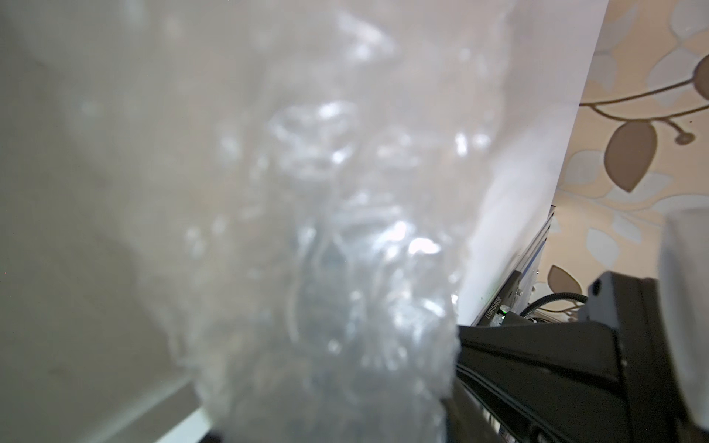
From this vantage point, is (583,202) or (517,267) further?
(583,202)

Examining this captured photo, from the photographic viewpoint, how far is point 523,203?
0.31m

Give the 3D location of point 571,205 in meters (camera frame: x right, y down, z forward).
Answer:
(0.428, -0.027, 0.484)

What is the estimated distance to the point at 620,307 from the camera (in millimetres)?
112

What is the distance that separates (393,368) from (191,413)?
7.0 centimetres

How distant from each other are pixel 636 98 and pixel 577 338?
0.47 m

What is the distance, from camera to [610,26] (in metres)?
0.36

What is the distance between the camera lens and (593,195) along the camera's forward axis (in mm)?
454

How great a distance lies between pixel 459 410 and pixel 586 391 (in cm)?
8.0

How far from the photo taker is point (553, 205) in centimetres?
50.0

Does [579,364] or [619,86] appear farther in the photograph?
[619,86]

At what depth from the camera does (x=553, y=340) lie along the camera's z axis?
11.3 cm

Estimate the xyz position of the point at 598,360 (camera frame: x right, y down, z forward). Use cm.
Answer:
(10.3, 5.5, 10.4)

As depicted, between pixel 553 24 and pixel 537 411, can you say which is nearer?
pixel 537 411

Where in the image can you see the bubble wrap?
(307, 268)

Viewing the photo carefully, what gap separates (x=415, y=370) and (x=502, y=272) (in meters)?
0.31

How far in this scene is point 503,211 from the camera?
0.850 ft

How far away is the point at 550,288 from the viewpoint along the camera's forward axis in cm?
58.0
